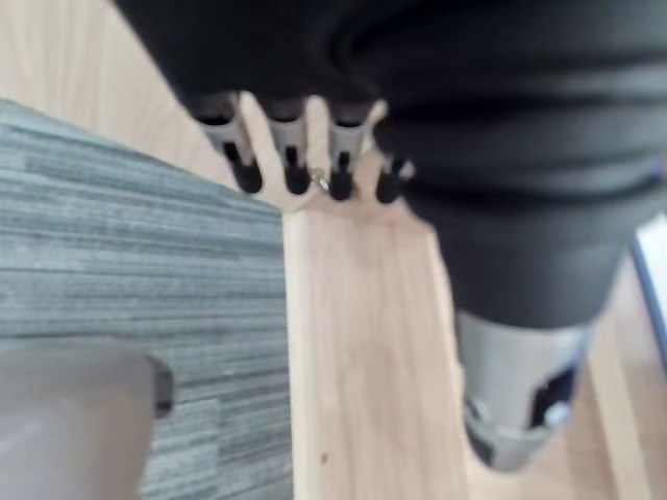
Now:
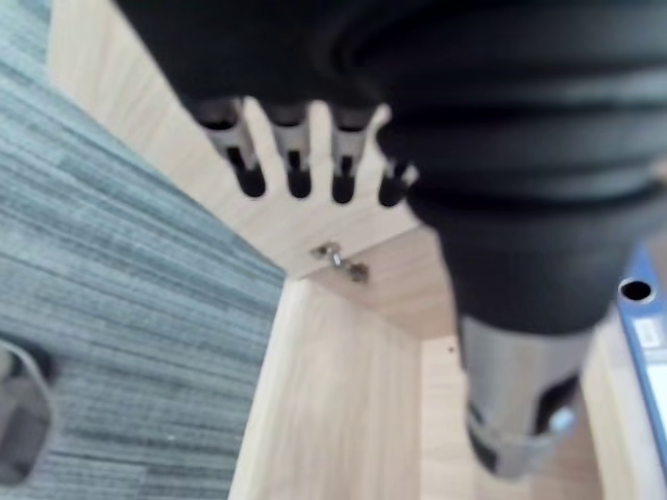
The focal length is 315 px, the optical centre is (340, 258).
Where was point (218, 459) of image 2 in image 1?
[273, 377]
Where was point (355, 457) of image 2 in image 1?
[387, 348]
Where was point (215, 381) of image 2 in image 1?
[249, 321]
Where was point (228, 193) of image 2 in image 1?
[196, 145]
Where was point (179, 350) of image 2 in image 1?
[209, 304]
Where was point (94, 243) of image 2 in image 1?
[92, 233]
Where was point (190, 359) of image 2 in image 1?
[221, 309]
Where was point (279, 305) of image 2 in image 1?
[284, 241]
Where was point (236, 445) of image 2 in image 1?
[284, 364]
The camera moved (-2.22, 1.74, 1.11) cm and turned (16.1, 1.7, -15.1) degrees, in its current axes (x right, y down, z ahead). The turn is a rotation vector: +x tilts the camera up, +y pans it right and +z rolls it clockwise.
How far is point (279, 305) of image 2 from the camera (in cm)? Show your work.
Same point in image 1: (284, 241)
Lens distortion: small
With the camera's turn undone = (284, 241) rotated by (-16.1, -1.7, 15.1) degrees = (268, 314)
Parallax in x = 268 - 279 = -11 px
Pixels from centre = 268 - 340 = -72 px
Depth = (focal length * move right - pixels from centre * move ahead) / parallax = (315 * (-2.22) - (-72) * 1.11) / (-11) = (-699.3 - (-79.92)) / (-11) = -619.38 / (-11) = 56.3 cm
